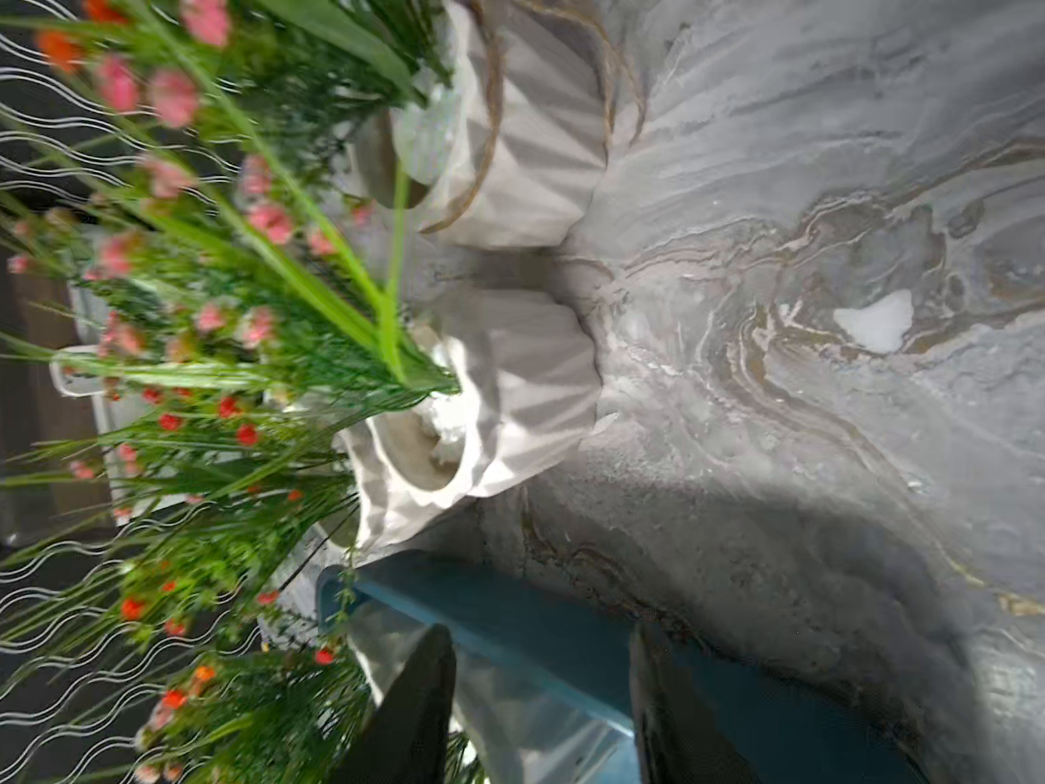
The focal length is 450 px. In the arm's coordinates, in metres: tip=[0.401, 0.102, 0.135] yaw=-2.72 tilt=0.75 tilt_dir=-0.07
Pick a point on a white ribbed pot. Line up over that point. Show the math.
White ribbed pot: pixel (544, 174)
Spot straight below the gripper: (734, 493)
Gap right in the image ≈ -0.065 m
Gap up in the image ≈ 0.118 m
Image right, in the arm's axes = (cos(yaw), sin(yaw)) = (cos(-2.72), sin(-2.72)) = (-0.912, -0.409)
Image up, in the arm's axes = (-sin(yaw), cos(yaw)) = (0.409, -0.912)
Move = gap right · image right + gap up · image up = -0.065 · (-0.912, -0.409) + 0.118 · (0.409, -0.912) = (0.108, -0.081) m
New position = tip + move = (0.401, 0.102) + (0.108, -0.081) = (0.509, 0.021) m
Length of the move = √(0.108² + (-0.081)²) = 0.135 m
Already lined up (within 0.02 m)? 0.135 ≥ 0.02, so no
